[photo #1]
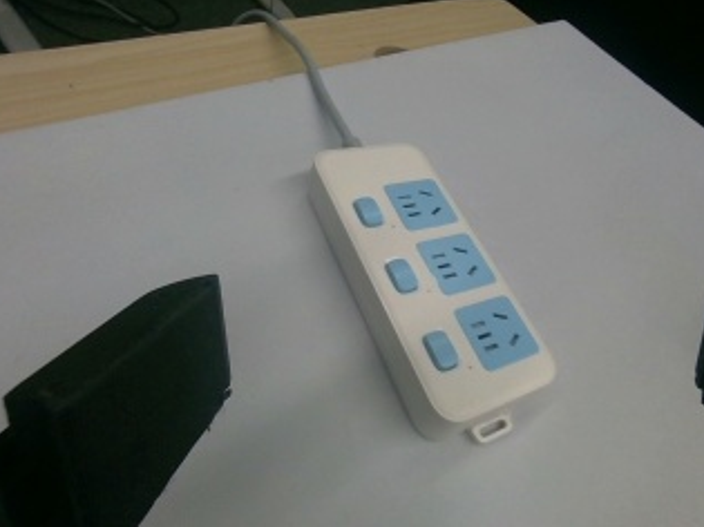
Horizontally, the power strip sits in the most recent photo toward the right.
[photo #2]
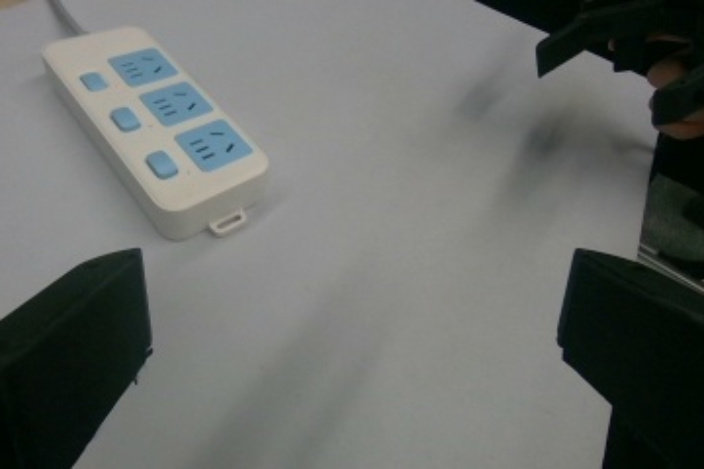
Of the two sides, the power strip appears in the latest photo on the left.
